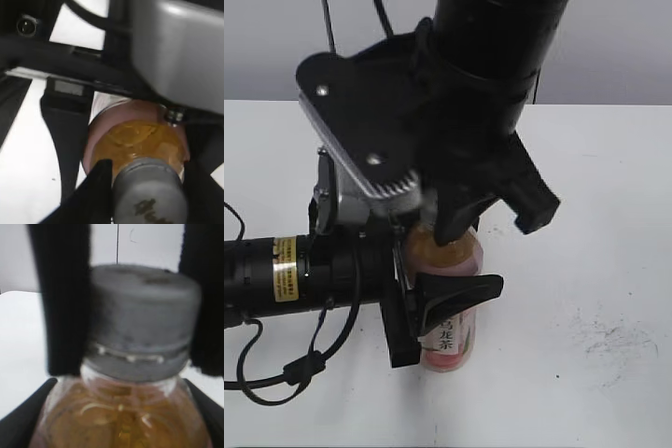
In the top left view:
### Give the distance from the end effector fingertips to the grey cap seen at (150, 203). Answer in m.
Something like 0.023 m.

